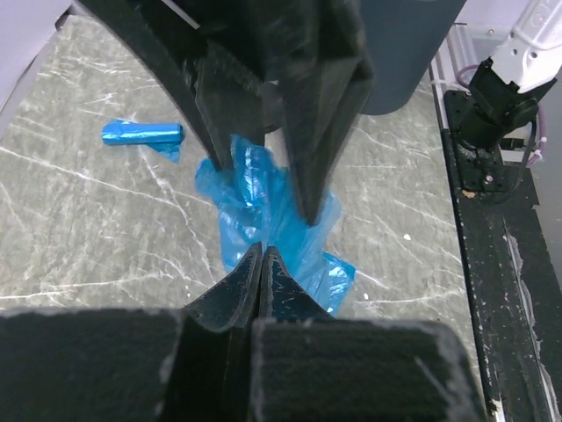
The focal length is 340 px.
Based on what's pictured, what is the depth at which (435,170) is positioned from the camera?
0.533 m

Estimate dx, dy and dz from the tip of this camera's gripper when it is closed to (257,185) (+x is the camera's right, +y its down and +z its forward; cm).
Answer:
(-0.5, -3.1, 2.3)

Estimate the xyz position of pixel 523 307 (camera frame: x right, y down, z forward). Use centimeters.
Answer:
(31.5, 12.1, 43.8)

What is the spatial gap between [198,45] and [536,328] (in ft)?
1.648

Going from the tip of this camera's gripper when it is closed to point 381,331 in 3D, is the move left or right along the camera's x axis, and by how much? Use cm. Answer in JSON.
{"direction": "right", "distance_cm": 1.6}

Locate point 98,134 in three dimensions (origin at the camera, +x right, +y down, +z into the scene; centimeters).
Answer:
(-29.0, -12.5, 54.7)

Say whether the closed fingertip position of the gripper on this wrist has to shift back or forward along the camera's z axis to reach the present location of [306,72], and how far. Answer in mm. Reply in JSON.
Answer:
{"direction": "back", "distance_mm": 31}

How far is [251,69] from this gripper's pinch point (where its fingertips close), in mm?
96

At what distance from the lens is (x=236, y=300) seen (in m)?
0.088

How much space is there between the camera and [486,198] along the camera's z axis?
1.669 ft

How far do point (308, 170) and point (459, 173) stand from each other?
0.464 metres

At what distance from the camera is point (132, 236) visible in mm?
471

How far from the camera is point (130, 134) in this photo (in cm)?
52.5

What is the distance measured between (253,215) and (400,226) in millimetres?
366

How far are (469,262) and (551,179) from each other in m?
0.210

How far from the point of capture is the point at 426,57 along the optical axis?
48.6 cm

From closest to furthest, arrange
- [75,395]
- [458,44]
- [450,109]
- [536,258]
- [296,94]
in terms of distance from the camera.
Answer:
[75,395], [296,94], [536,258], [450,109], [458,44]

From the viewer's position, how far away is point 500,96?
0.437 m

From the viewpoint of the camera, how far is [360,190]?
513mm

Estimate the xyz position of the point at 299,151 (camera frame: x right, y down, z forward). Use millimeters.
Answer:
(8, -25, 139)

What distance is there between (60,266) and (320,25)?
467 millimetres

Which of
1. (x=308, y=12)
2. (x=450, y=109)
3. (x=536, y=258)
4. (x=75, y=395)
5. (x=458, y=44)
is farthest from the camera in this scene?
(x=458, y=44)

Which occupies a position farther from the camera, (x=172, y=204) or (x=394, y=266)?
(x=172, y=204)

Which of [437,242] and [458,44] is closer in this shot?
[437,242]

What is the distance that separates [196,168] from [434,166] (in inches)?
14.51

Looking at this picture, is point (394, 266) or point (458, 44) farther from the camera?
point (458, 44)

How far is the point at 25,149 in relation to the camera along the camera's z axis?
53.2cm
